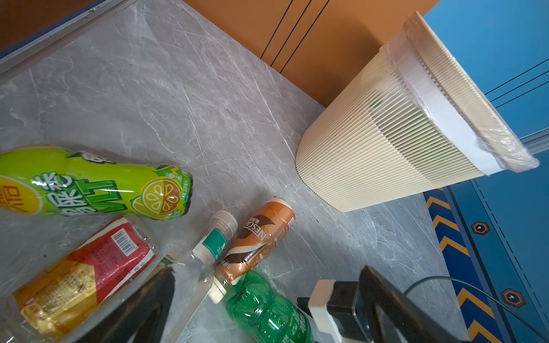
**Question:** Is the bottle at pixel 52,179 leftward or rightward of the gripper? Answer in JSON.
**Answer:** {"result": "left"}

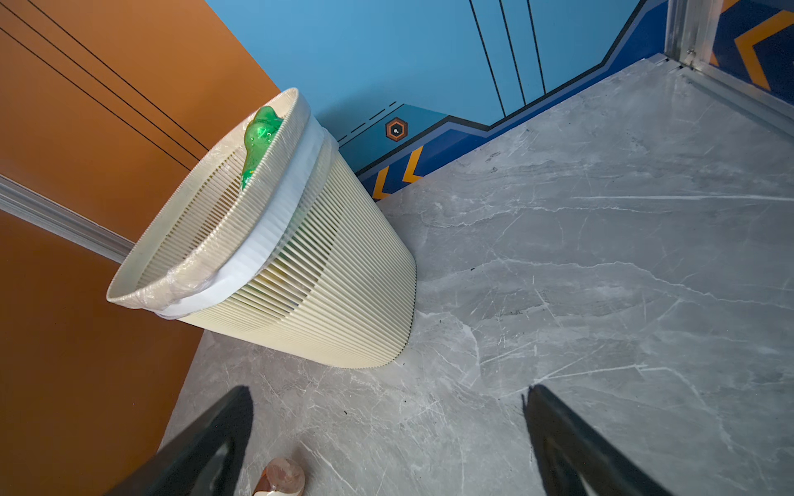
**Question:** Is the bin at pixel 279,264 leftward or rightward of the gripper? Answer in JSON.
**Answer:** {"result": "left"}

